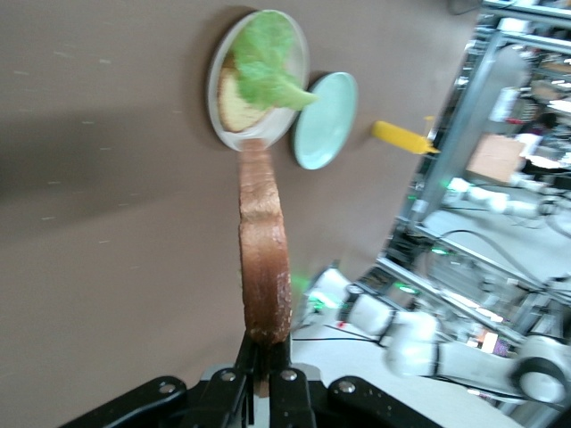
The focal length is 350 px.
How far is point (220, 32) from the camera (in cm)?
43.6
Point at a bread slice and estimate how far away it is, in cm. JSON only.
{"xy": [238, 115], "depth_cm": 49.9}
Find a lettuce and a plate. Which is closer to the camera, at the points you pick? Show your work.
Lettuce: pixel (262, 45), depth ≈ 45.8 cm
Plate: pixel (324, 125), depth ≈ 73.5 cm
Depths: 45.8 < 73.5
Closer to the camera: lettuce
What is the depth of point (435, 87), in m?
1.29
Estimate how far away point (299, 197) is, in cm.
81.2
